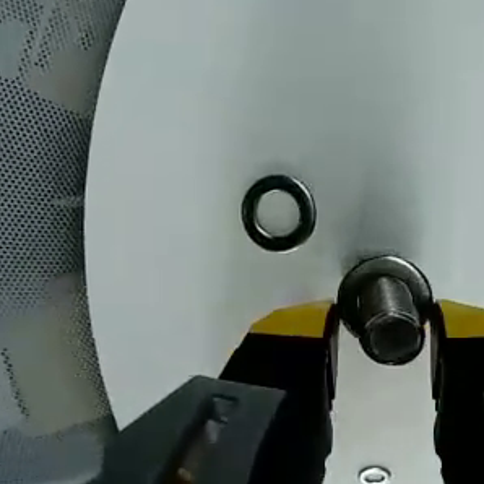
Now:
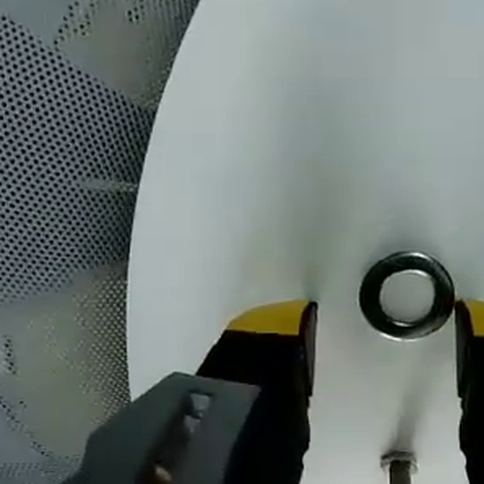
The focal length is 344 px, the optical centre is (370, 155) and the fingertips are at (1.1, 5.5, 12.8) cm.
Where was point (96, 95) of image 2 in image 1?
[60, 120]
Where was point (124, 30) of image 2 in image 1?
[79, 57]
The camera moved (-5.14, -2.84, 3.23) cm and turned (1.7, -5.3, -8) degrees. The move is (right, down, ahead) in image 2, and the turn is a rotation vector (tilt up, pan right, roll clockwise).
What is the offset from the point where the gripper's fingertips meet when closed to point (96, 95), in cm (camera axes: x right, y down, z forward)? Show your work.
Match in image 1: (60, 120)
Lens distortion: too large to triangulate
Depth ≈ 13.5 cm
Right of the camera ≈ -14.3 cm
Down from the camera ≈ -3.1 cm
Offset = (right, down, depth) − fingertips = (-14.3, -3.1, 13.5) − (1.1, 5.5, 12.8) = (-15.4, -8.6, 0.7) cm
Between the fingers? no
